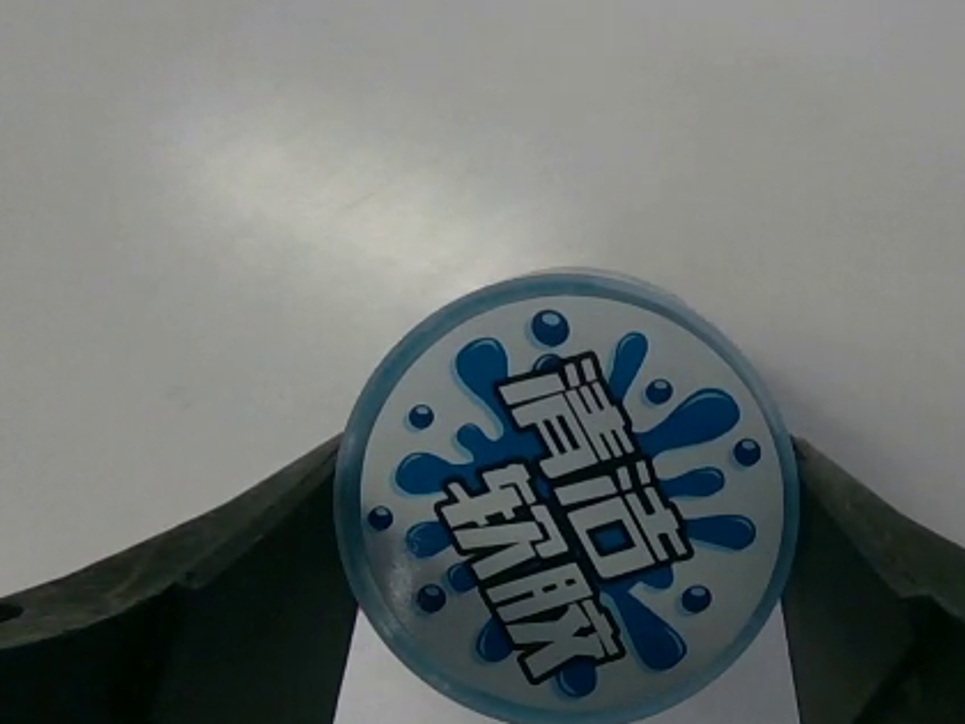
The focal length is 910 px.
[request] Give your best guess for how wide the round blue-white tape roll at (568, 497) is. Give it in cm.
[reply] 6
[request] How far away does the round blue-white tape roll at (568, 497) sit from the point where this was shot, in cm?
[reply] 12
